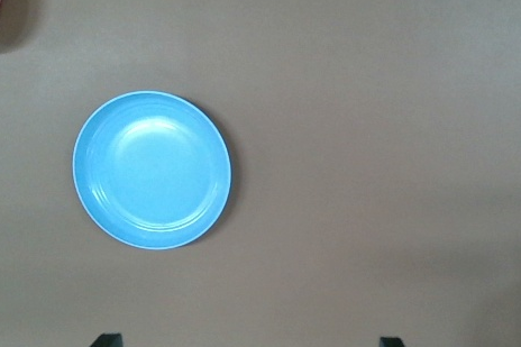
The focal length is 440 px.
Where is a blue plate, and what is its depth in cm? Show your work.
Position in the image: (152, 164)
Edges: (152, 91), (152, 248)
Size in pixels = 248 − 91 = 157 px
True size ≈ 19.9 cm
Depth = focal length × true size ÷ size in pixels = 440 × 19.9 ÷ 157 = 55.8 cm
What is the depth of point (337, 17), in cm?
52.0
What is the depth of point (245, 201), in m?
0.567
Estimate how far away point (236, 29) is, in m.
0.526
